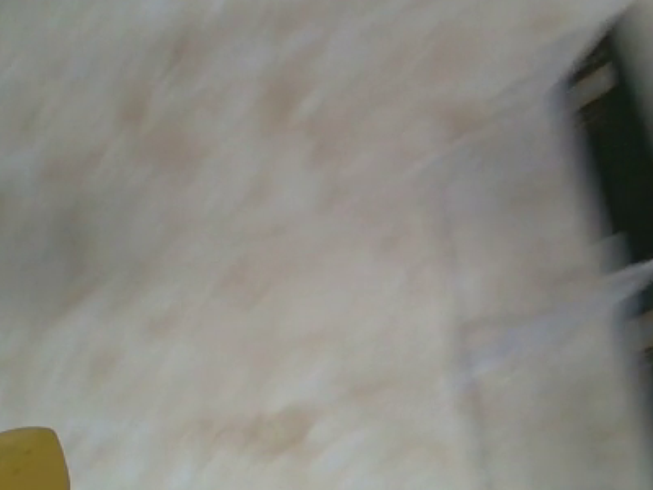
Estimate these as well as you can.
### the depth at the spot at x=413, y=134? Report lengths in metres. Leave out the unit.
0.378

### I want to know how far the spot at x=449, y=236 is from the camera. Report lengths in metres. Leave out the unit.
0.346

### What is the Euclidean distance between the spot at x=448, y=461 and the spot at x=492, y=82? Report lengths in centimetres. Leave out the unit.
21.1

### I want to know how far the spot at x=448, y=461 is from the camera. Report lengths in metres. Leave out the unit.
0.306

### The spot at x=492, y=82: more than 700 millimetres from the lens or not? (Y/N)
N

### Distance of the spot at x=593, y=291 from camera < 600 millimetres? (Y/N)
Y

